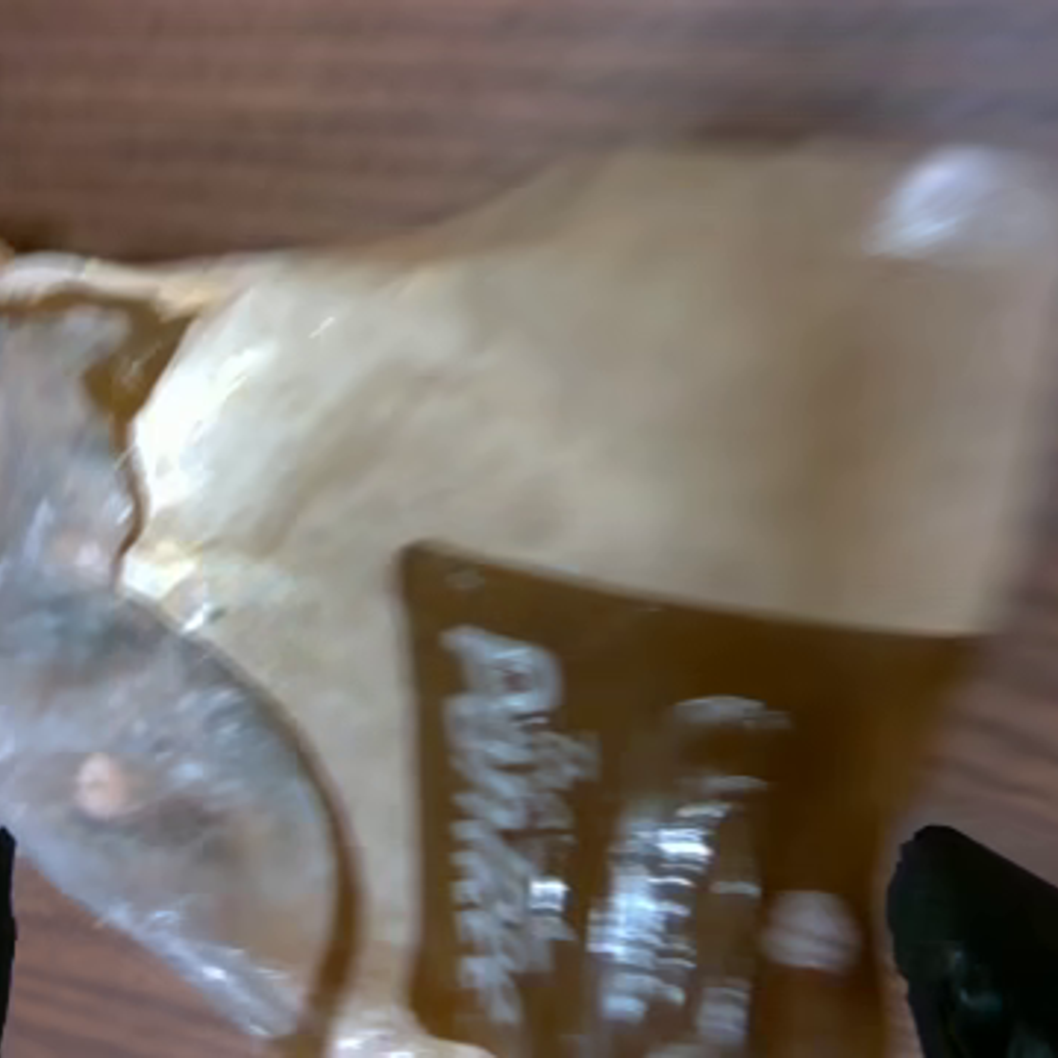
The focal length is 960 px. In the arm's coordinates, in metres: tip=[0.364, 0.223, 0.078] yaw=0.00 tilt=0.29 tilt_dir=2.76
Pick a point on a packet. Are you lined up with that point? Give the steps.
Packet: pixel (474, 533)
Spot straight below the gripper: (599, 590)
Gap right in the picture ≈ -0.023 m
Gap up in the picture ≈ 0.008 m
Picture right, in the arm's axes = (cos(yaw), sin(yaw)) = (cos(0.00), sin(0.00)) = (1.000, 0.000)
Picture up, in the arm's axes = (-sin(yaw), cos(yaw)) = (0.000, 1.000)
Move = gap right * picture right + gap up * picture up = -0.023 * (1.000, 0.000) + 0.008 * (0.000, 1.000) = (-0.023, 0.008) m
Target = tip + move = (0.364, 0.223) + (-0.023, 0.008) = (0.341, 0.231) m
Length of the move = sqrt((-0.023)^2 + 0.008^2) = 0.024 m
Lined up (within 0.02 m)? 0.024 >= 0.02, so no
